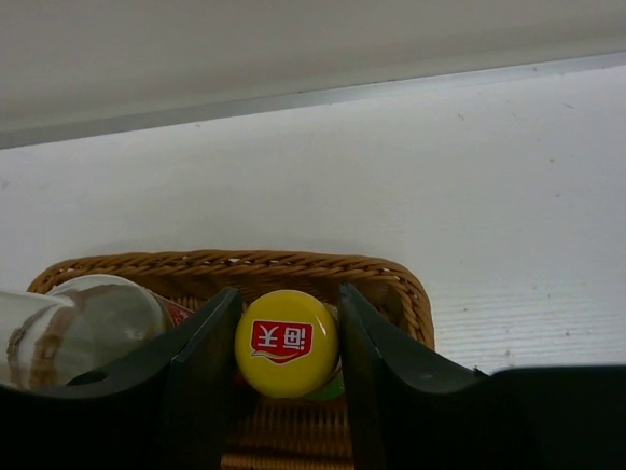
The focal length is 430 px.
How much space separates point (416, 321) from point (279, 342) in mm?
157

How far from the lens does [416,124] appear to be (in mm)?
386

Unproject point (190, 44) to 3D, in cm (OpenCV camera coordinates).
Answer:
(-11.0, -17.0, 37.6)

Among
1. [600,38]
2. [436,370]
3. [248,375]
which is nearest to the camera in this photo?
[436,370]

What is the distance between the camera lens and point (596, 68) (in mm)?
380

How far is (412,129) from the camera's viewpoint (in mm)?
384

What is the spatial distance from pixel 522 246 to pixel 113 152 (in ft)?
1.274

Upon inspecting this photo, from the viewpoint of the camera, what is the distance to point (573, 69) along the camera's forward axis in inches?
15.04

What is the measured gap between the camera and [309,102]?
41.4cm

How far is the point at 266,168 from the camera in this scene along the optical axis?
391mm

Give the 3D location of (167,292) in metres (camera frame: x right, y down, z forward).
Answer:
(-0.114, 0.045, 0.329)

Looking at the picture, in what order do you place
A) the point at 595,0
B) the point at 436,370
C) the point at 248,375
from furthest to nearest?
1. the point at 595,0
2. the point at 248,375
3. the point at 436,370

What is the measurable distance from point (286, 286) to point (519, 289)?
0.573ft

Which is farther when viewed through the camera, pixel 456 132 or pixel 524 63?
pixel 524 63

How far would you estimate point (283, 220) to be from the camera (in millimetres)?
368

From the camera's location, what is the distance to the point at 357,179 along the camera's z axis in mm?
373

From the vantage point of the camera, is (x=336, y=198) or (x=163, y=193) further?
(x=163, y=193)

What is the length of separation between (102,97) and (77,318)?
36.1 centimetres

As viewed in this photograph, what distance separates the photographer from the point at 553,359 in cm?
29.7

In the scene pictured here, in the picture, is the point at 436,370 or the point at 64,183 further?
the point at 64,183

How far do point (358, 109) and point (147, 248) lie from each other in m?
0.234

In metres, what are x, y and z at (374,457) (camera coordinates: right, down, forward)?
(0.011, 0.041, 0.077)

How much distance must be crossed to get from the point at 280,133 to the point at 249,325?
0.305m
